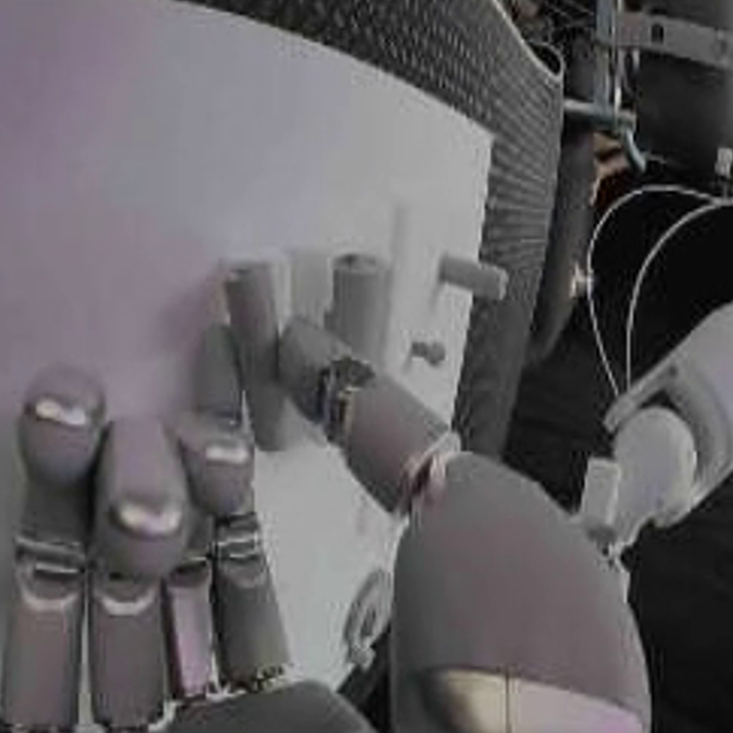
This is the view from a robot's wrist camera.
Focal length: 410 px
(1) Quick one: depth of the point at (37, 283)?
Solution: It's roughly 8.1 cm from the lens.
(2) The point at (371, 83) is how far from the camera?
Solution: It's roughly 18.0 cm from the lens.
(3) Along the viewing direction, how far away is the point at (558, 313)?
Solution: The camera is 143.0 cm from the point at (558, 313).
